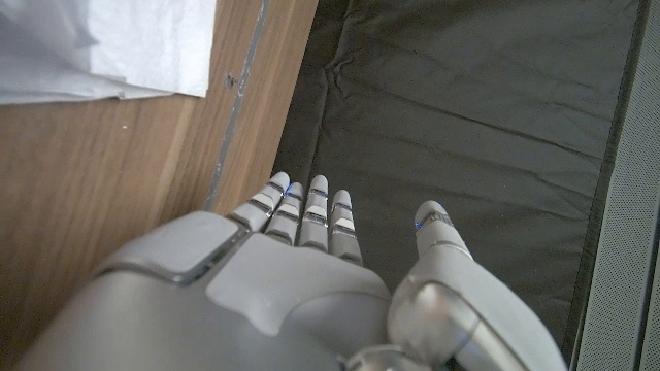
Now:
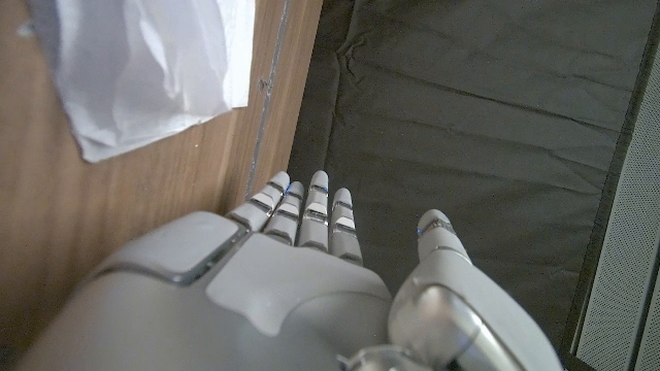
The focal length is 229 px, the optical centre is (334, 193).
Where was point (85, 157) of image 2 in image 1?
out of view
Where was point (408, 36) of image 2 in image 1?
[396, 57]
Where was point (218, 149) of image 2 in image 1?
[162, 139]
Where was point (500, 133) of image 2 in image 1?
[487, 155]
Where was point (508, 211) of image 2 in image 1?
[497, 234]
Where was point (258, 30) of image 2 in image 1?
[224, 21]
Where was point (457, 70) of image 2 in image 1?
[443, 92]
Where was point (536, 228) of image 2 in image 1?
[526, 253]
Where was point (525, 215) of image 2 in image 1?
[514, 239]
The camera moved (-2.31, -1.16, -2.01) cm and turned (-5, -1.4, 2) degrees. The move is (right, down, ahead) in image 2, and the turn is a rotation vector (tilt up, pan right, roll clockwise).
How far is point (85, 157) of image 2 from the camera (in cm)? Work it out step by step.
Match in image 1: out of view, so can't triangulate
Depth ≈ 7.4 cm
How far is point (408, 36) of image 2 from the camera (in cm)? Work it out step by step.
Match in image 1: (396, 57)
Lens distortion: small, but non-square pixels can throw off triangulation
Depth ≈ 50.6 cm
